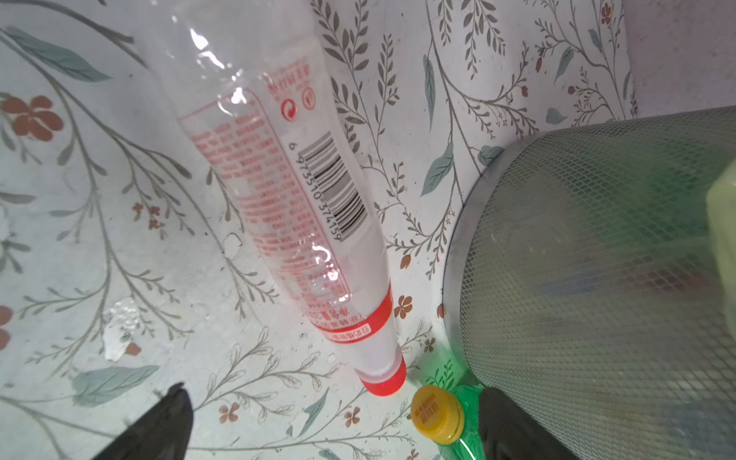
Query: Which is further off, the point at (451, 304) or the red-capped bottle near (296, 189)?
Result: The more distant is the point at (451, 304).
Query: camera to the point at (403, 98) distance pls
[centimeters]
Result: Somewhere near 18.2 cm.
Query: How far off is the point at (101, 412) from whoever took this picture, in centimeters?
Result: About 12.6 cm from the camera.
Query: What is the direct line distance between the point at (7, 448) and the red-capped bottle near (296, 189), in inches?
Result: Looks like 6.2 in.
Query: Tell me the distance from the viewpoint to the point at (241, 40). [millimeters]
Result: It's about 78 mm away.
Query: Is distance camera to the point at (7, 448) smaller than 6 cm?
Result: no
